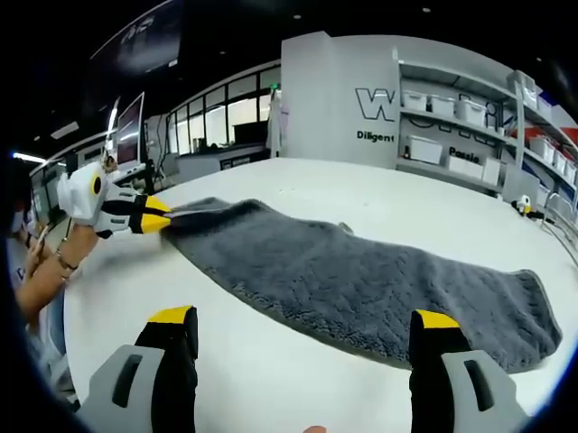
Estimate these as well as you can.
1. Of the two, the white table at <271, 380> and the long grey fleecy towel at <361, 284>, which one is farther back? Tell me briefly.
The long grey fleecy towel sits farther back.
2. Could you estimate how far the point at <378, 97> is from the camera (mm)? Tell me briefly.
Depth: 1936 mm.
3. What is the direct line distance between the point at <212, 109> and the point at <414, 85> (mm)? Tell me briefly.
approx 4440 mm
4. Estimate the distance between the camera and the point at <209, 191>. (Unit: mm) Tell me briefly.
I'd say 537 mm.
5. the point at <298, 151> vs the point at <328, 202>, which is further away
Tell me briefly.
The more distant is the point at <298, 151>.
